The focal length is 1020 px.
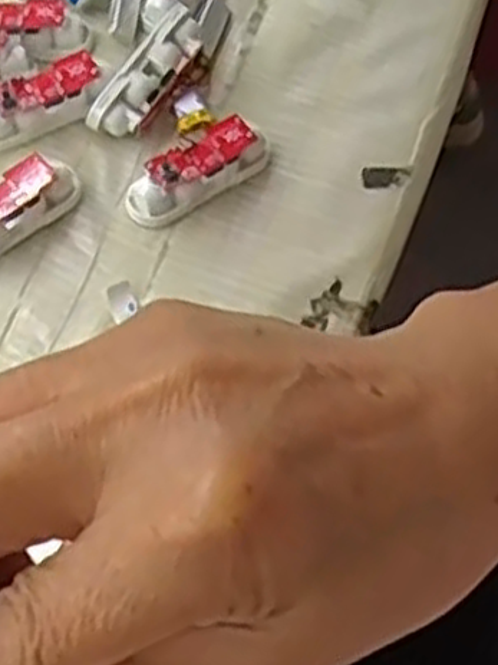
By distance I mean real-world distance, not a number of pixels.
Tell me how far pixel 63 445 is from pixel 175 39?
26.4 cm

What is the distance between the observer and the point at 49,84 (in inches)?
15.58

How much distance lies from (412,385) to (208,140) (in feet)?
0.67

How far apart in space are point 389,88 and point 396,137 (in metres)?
0.03

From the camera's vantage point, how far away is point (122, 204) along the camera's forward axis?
396mm

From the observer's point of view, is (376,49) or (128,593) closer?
(128,593)

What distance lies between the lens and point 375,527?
188 mm

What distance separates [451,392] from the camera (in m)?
0.21

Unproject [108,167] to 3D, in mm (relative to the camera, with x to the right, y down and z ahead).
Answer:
(-56, -66, 403)

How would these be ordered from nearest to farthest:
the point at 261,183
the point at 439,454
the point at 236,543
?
the point at 236,543
the point at 439,454
the point at 261,183

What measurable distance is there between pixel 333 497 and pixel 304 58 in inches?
11.53

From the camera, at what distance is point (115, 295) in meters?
0.38

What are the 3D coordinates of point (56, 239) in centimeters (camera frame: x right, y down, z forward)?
(-7.4, -3.6, 38.7)

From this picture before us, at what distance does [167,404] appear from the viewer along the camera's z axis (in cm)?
18.0

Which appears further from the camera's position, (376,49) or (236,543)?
(376,49)

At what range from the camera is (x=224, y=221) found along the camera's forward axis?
39.5 cm

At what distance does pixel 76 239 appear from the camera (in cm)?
38.8

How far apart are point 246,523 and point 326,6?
0.33 m

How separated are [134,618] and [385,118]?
290 mm

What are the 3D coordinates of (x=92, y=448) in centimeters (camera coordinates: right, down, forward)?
(-2.8, 2.0, 18.0)

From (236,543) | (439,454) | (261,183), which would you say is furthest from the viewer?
(261,183)

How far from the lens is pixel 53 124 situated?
407 millimetres

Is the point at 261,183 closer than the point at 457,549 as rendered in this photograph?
No
